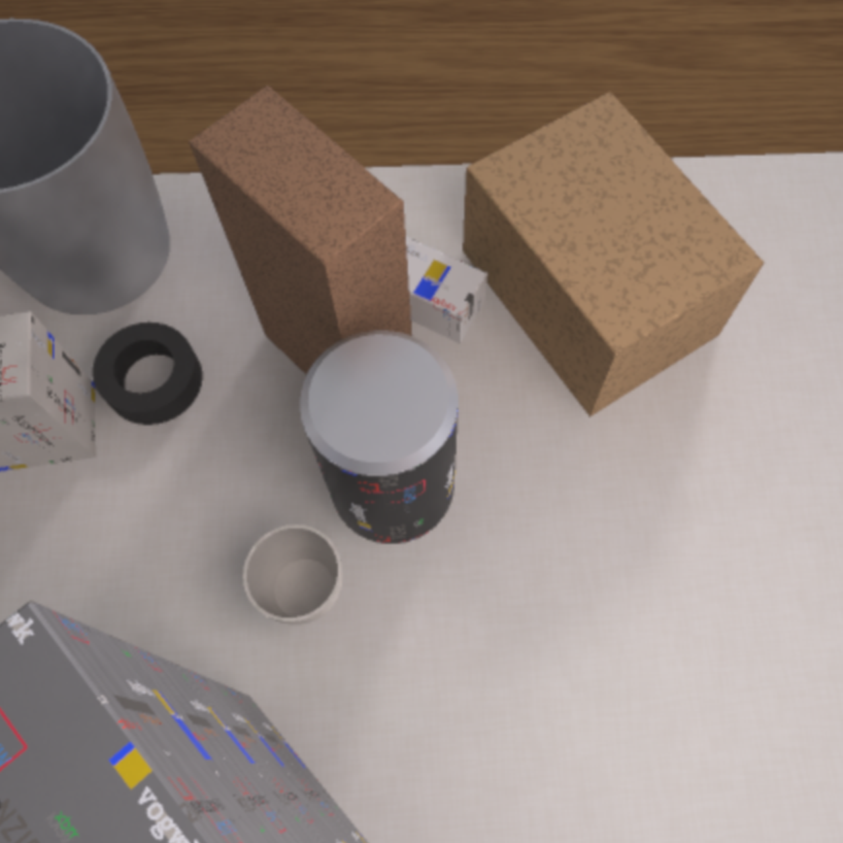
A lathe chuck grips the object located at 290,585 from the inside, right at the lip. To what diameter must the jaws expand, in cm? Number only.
4.2
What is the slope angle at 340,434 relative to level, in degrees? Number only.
0
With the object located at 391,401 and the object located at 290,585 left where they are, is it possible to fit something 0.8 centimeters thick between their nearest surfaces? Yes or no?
Yes
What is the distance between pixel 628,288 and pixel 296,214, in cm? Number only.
17.4
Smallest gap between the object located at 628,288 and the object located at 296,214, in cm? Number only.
7.0
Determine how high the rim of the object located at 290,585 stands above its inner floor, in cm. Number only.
3.9
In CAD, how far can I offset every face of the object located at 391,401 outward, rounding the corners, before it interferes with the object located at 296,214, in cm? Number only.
0.5
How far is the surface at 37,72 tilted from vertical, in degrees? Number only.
1
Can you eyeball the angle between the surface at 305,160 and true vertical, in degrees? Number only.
90
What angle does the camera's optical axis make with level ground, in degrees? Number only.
68
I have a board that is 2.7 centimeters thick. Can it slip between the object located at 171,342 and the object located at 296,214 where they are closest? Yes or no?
Yes
